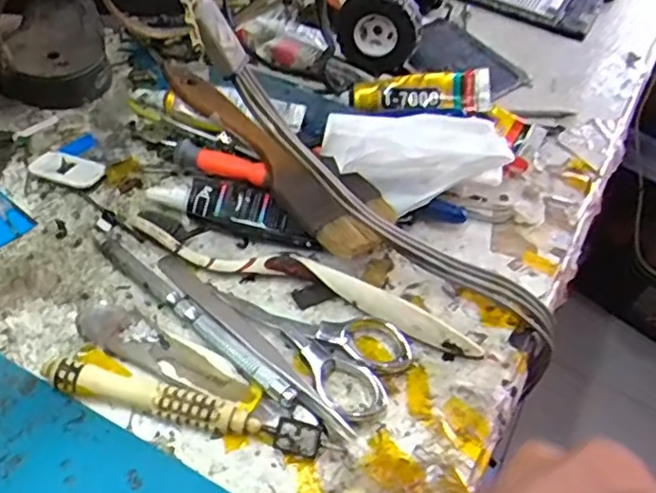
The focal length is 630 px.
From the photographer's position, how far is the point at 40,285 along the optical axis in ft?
0.965

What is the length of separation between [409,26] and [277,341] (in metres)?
0.231

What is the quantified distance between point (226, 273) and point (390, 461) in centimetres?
11.7

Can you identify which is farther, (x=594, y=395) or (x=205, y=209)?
(x=594, y=395)

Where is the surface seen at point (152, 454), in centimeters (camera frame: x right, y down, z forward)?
(-7.0, 8.3, 24.7)

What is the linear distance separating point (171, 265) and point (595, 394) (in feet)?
3.862

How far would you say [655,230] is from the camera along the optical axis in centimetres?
120.7

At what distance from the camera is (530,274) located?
0.330 meters

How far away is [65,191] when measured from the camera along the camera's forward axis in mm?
333

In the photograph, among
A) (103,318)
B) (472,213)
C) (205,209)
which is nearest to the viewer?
(103,318)

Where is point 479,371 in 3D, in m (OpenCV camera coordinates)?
(0.069, 0.057, 0.290)

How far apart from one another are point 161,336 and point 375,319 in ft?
0.322

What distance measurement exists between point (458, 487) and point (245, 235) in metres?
0.156

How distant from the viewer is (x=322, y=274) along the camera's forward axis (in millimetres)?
301

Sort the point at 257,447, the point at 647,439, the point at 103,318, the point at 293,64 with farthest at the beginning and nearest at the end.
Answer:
the point at 647,439 > the point at 293,64 > the point at 103,318 > the point at 257,447

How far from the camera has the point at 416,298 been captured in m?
0.313

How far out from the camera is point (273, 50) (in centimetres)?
43.1

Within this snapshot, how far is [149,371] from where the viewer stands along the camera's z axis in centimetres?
26.8

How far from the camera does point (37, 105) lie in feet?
1.223

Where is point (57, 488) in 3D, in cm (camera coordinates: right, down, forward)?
(-10.4, 9.3, 23.6)

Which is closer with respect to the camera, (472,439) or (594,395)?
(472,439)

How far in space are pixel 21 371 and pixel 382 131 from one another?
0.675 feet

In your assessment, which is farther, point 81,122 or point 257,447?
point 81,122
